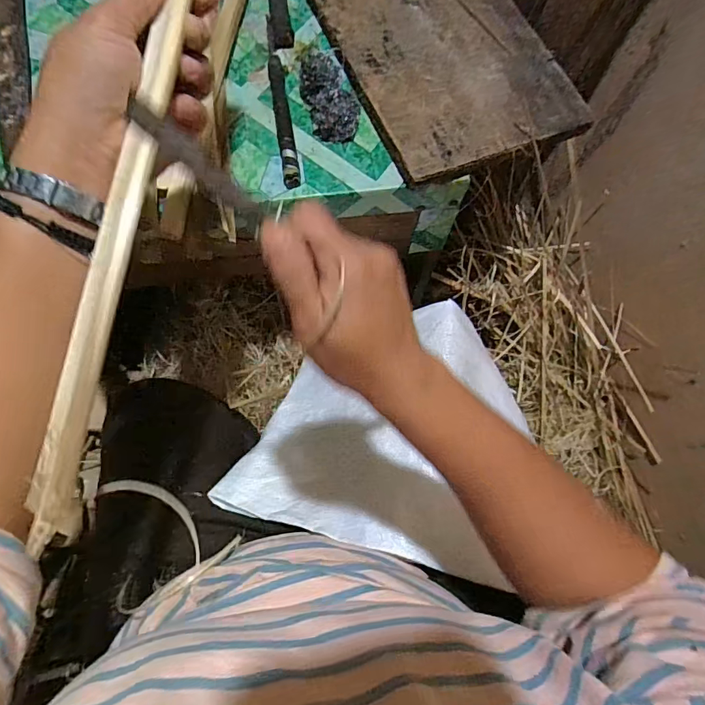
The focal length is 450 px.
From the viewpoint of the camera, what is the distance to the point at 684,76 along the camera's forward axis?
49.3 centimetres

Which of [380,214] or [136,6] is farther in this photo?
[380,214]

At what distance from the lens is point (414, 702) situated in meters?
0.205

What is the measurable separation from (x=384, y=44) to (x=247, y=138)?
0.602ft

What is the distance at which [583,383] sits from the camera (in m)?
0.691

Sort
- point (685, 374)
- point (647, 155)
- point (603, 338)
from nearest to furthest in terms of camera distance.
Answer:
point (647, 155)
point (685, 374)
point (603, 338)

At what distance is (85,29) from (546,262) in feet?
1.940

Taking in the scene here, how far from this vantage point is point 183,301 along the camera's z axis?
731mm

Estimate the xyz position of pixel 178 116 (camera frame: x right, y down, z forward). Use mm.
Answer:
(-103, -140, 268)

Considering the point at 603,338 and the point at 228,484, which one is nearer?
the point at 228,484

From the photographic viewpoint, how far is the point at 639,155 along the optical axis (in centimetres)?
56.4

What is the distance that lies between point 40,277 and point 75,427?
0.082 metres

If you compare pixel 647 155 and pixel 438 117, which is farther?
pixel 647 155

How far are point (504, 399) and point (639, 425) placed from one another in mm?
298

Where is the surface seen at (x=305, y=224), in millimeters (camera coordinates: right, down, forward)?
(-25, -67, 236)

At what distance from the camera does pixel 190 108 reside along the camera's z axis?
0.270 meters

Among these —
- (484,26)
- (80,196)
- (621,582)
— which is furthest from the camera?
(484,26)

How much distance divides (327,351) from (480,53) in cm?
44.0

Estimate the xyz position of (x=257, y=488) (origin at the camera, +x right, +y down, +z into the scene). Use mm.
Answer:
(-107, 153, 509)

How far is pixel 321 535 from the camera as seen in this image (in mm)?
447

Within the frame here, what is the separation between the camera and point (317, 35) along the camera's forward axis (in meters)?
0.507

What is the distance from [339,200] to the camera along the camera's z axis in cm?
45.7

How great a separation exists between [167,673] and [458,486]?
0.604 ft
